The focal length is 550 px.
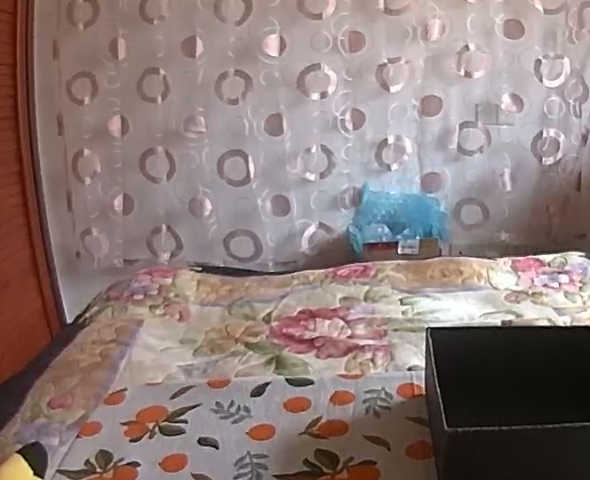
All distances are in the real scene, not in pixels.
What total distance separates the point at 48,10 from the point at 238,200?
3.925 feet

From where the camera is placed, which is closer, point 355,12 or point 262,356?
point 262,356

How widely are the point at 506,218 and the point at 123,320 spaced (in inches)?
61.86

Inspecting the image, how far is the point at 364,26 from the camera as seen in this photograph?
2015 millimetres

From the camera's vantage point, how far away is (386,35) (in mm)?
2021

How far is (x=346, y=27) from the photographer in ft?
6.620

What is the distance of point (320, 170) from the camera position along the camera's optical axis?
216.3cm

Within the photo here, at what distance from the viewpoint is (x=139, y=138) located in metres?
2.127

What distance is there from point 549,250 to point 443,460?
210.9 centimetres

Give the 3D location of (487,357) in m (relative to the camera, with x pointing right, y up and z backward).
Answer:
(0.139, -0.084, -0.373)

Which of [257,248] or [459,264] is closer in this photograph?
[459,264]

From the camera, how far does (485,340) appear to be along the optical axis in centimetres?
37.3

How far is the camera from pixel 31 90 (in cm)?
121.0

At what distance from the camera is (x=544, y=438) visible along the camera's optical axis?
10.16 inches

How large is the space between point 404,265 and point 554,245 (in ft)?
3.340

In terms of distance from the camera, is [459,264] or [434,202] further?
[434,202]

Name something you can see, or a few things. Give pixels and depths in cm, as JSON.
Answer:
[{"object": "floral quilt", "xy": [362, 316], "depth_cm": 127.7}]

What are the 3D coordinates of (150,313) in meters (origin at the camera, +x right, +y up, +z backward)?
(-0.358, -0.164, -1.309)
